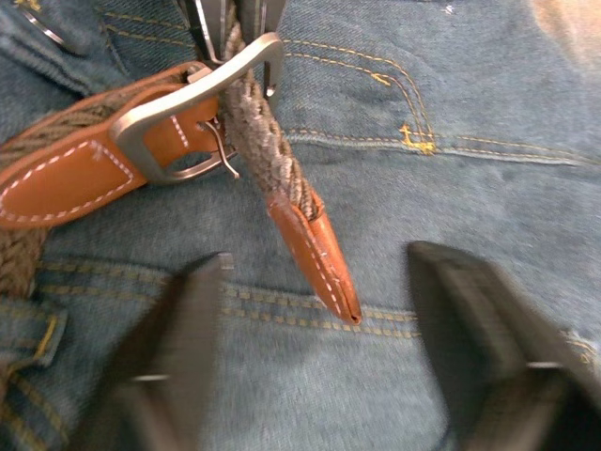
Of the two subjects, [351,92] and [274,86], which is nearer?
[274,86]

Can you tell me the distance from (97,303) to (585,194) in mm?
216

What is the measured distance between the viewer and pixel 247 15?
7.9 cm

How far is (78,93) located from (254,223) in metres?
0.06

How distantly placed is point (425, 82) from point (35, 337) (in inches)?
6.55

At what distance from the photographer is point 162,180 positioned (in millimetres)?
102

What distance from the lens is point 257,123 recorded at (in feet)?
0.28

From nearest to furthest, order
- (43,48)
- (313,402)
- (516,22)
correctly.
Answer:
(43,48)
(313,402)
(516,22)

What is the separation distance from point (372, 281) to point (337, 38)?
0.10 m

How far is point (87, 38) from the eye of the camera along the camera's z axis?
10.7 centimetres

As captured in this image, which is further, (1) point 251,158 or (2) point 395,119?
(2) point 395,119

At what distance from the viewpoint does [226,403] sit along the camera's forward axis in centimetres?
11.6

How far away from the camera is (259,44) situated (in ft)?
0.26

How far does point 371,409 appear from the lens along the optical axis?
0.13 m

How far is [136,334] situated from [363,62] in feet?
0.43

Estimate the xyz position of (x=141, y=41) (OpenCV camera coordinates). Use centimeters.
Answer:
(-5.0, -5.6, 11.4)

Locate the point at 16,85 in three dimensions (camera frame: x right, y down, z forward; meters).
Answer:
(-0.075, -0.036, 0.096)

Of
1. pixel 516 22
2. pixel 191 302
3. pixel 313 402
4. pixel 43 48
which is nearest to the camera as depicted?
pixel 191 302

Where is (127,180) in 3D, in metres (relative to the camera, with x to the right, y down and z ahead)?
(-0.043, -0.010, 0.092)

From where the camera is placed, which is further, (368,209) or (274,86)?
(368,209)

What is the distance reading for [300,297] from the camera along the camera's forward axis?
0.420ft

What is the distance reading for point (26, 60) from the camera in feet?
0.32

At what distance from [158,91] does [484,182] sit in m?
0.14
